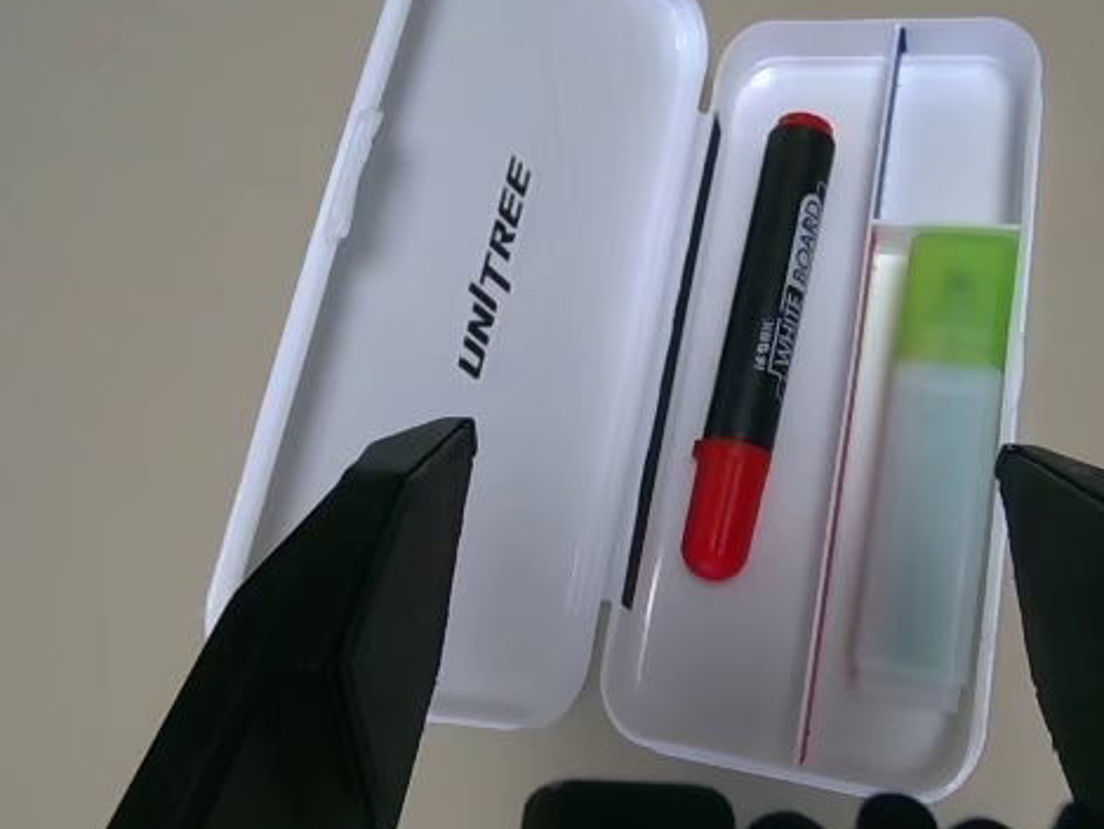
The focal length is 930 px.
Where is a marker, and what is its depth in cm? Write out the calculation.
Location: (756, 375)
Endpoints: (704, 580), (807, 116)
Size in pixels = √((807 − 704)² + (580 − 116)²) = 475 px
Physical size ≈ 12.6 cm
Depth = focal length × physical size ÷ size in pixels = 930 × 12.6 ÷ 475 = 24.7 cm
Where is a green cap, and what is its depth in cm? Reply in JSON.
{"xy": [961, 297], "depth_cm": 22.6}
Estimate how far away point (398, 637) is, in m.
0.092
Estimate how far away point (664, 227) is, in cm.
25.1
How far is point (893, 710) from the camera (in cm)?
20.8
